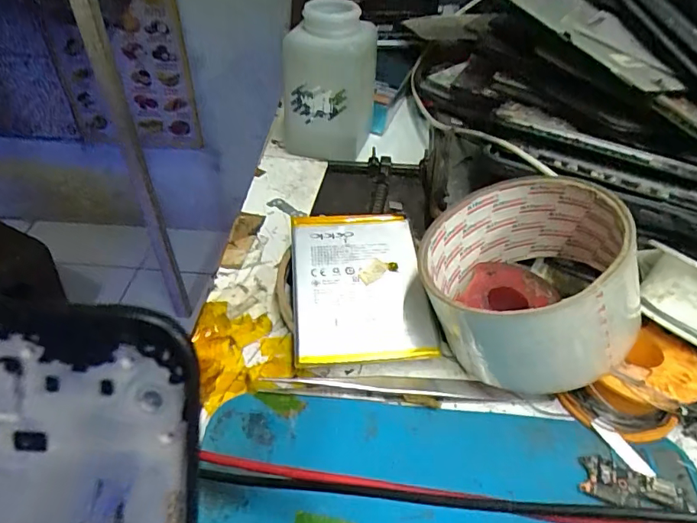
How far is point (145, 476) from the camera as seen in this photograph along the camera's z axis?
0.244 feet

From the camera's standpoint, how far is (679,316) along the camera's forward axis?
209 millimetres

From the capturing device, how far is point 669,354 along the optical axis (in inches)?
8.23

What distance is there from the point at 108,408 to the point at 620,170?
0.262 metres

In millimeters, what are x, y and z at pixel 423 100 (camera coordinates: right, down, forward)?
(61, -131, 409)

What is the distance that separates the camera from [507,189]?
23.0 cm

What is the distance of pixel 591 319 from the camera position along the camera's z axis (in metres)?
0.174

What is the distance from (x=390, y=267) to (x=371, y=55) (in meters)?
0.148

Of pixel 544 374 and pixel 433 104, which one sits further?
pixel 433 104

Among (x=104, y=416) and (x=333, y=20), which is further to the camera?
(x=333, y=20)

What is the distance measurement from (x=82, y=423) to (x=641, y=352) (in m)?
0.222

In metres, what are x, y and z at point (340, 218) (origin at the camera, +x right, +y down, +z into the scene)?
(-0.004, -0.023, 0.265)

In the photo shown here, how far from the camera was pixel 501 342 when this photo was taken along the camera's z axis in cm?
18.6

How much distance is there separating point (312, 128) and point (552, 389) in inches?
9.06

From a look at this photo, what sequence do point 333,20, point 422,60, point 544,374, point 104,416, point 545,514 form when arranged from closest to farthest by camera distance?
1. point 104,416
2. point 545,514
3. point 544,374
4. point 333,20
5. point 422,60

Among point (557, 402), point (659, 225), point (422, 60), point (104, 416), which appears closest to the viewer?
point (104, 416)

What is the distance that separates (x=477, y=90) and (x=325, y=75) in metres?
0.106

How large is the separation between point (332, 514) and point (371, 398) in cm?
5.0

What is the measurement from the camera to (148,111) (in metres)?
1.481

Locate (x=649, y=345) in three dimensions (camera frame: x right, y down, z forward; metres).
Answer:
(0.130, 0.036, 0.216)

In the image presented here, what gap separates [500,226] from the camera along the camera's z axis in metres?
0.244

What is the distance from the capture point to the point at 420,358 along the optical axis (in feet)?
0.723

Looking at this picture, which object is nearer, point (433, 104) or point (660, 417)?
point (660, 417)
